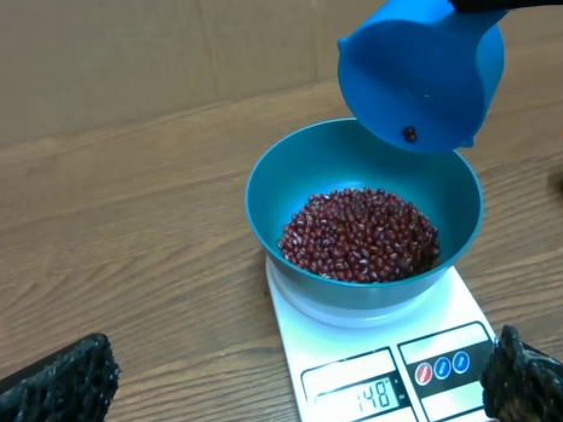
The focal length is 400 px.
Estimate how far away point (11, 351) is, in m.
0.32
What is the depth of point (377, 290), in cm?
23.4
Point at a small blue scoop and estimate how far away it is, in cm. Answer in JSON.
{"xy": [421, 55], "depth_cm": 19.6}
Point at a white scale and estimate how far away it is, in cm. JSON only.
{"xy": [386, 363], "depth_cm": 28.0}
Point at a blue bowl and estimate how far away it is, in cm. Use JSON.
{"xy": [329, 157], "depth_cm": 35.4}
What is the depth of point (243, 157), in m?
0.48
